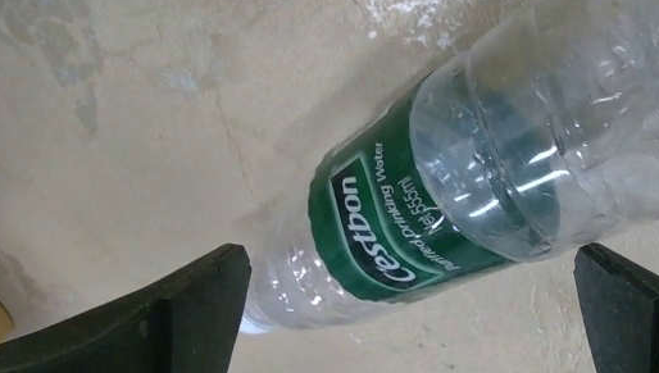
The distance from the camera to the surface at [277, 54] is 220 millimetres.
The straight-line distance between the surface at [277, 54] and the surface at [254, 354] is 242 millimetres.
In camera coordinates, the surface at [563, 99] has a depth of 129 millimetres.
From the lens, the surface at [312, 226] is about 182 millimetres away.
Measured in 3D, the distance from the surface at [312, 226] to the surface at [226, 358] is 55 millimetres.
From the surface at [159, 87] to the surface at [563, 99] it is 192 millimetres.
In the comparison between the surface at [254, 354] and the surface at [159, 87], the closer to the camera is the surface at [159, 87].
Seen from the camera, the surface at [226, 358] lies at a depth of 139 millimetres.
